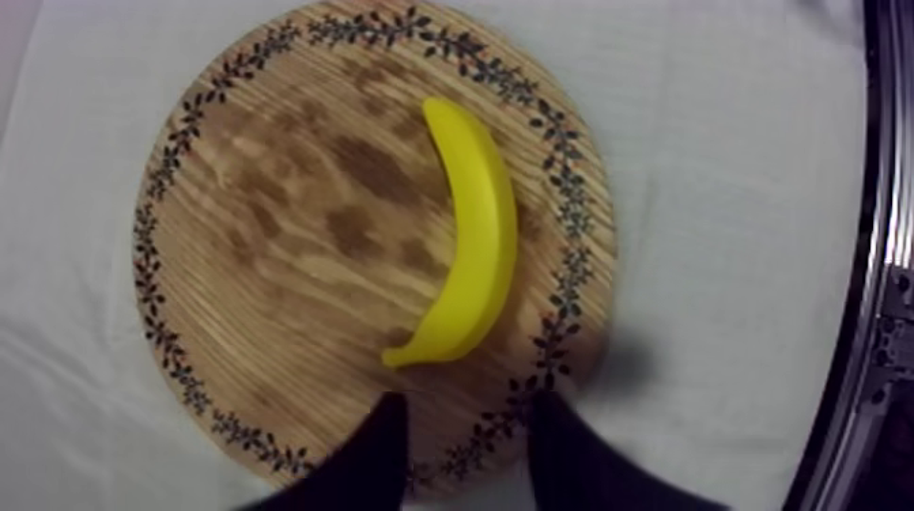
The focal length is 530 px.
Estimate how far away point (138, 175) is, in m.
0.367
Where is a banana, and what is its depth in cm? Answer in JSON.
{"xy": [464, 311], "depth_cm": 28.7}
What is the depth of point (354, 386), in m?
0.328
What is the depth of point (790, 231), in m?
0.276
